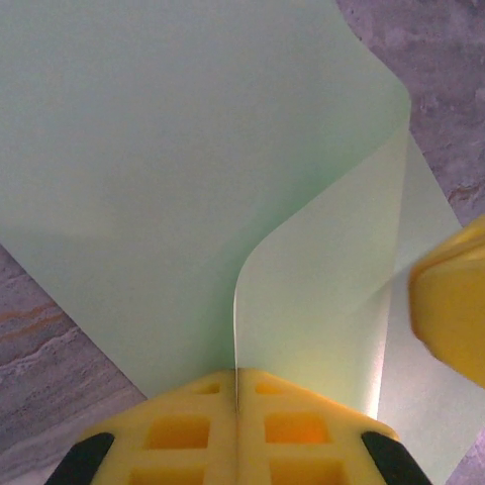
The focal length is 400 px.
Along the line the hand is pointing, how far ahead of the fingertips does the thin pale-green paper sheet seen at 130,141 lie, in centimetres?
1.7 centimetres
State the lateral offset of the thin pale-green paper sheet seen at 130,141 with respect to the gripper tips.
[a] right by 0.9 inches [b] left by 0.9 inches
[b] left by 0.9 inches
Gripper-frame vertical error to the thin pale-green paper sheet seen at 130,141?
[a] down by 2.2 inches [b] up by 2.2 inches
[b] up by 2.2 inches
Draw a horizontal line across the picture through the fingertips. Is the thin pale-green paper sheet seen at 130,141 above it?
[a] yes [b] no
[a] yes
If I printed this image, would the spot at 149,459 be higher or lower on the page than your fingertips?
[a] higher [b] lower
[b] lower
